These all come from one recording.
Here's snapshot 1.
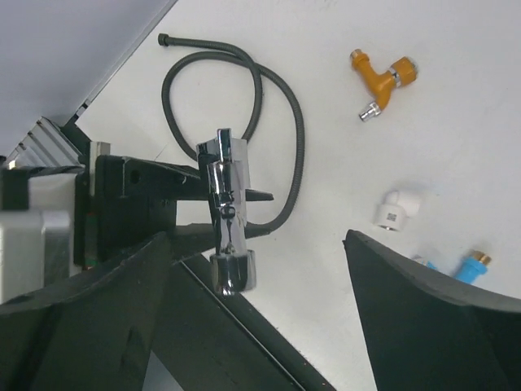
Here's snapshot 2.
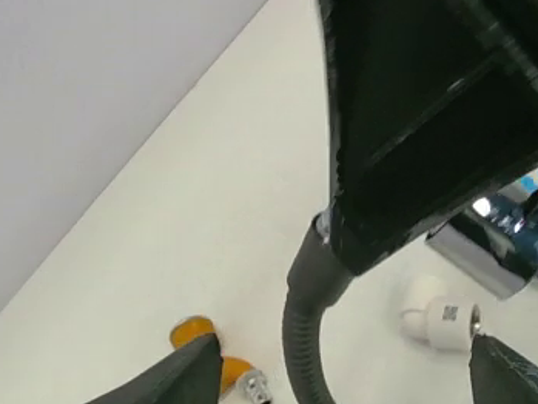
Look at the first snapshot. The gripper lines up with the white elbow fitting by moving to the right.
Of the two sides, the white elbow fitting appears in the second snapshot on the right.
